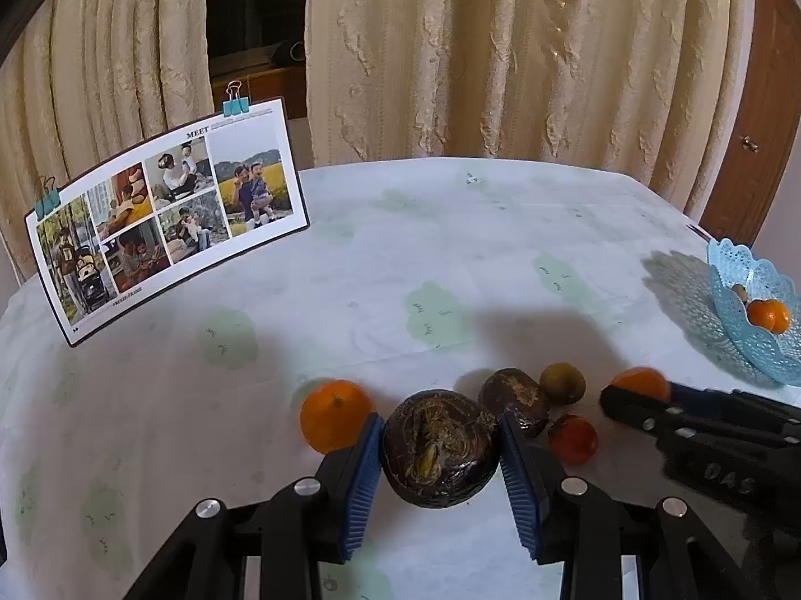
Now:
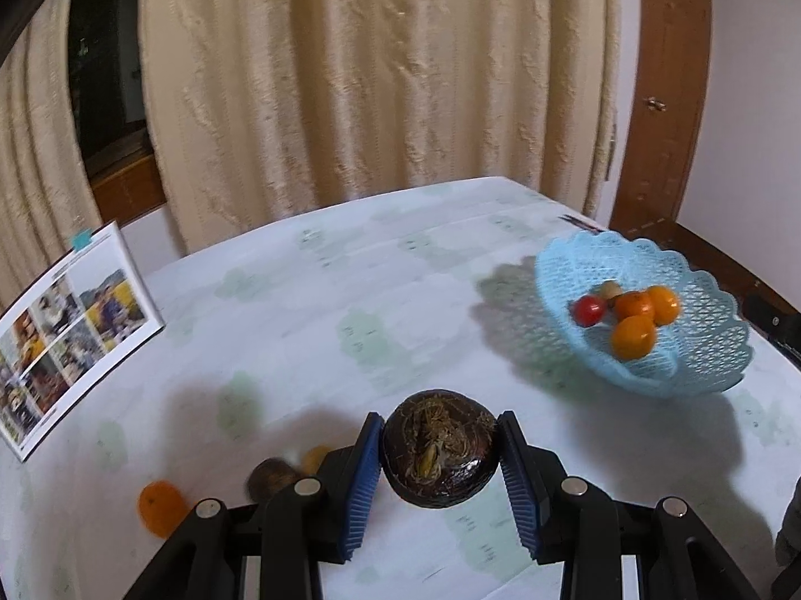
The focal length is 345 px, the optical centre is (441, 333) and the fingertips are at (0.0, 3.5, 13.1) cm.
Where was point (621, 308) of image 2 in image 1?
[753, 310]
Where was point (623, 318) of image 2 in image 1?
[755, 318]
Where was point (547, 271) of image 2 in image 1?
[712, 265]
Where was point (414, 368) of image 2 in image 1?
[614, 315]
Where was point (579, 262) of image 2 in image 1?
[722, 265]
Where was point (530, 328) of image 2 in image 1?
[690, 308]
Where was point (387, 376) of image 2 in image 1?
[594, 317]
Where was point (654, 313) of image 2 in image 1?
[775, 321]
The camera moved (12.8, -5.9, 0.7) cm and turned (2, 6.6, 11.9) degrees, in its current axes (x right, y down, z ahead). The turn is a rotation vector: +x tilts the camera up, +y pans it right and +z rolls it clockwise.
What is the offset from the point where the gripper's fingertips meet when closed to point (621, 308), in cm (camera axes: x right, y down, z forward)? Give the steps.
Same point in image 1: (753, 310)
Lens distortion: too large to triangulate
Depth by eye ≈ 28.4 cm
Right of the camera ≈ 16.5 cm
Down from the camera ≈ -2.3 cm
Offset = (right, down, depth) − fingertips = (16.5, -2.3, 28.4) − (0.0, 3.5, 13.1) = (16.5, -5.8, 15.3) cm
If I closed now, would that point be between the fingertips? no
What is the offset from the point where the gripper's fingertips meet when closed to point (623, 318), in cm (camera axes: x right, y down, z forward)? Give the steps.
Same point in image 1: (755, 318)
Lens distortion: too large to triangulate
Depth by eye ≈ 28.2 cm
Right of the camera ≈ 16.6 cm
Down from the camera ≈ -1.3 cm
Offset = (right, down, depth) − fingertips = (16.6, -1.3, 28.2) − (0.0, 3.5, 13.1) = (16.6, -4.8, 15.1) cm
If I closed now, would that point be between the fingertips? no
